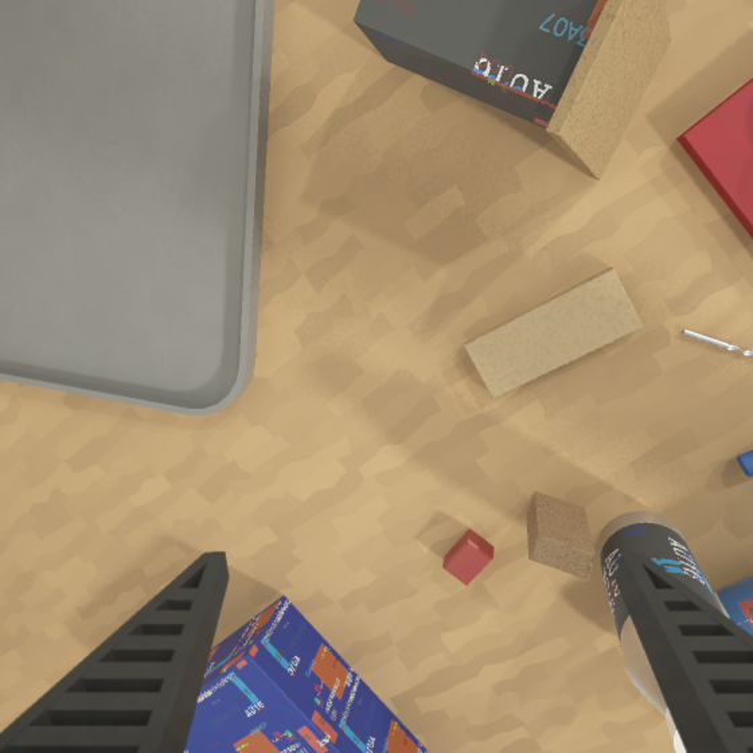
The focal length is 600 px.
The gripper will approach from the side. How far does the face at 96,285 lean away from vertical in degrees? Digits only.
90

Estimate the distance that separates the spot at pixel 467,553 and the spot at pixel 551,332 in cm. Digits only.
14.8

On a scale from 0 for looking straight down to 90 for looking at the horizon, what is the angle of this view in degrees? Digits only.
19

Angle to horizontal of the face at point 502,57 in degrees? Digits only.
0

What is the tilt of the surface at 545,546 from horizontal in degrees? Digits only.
2

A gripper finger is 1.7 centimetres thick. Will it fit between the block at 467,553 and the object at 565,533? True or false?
True

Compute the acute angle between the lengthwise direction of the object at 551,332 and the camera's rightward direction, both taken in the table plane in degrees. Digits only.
31

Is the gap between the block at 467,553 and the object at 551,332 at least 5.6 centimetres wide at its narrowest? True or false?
True

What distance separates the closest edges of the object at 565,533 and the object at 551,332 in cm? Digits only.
6.8

